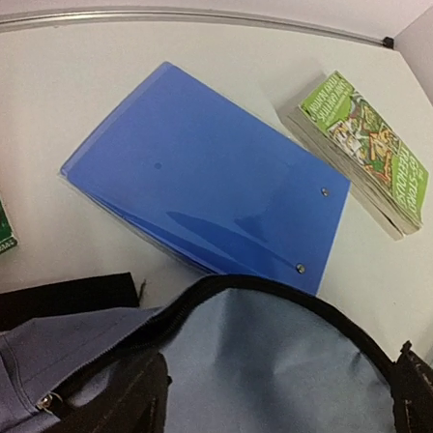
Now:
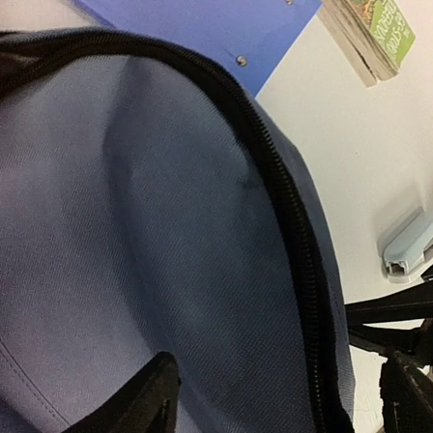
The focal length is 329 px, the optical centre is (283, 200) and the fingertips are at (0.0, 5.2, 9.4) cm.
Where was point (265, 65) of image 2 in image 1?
[319, 263]
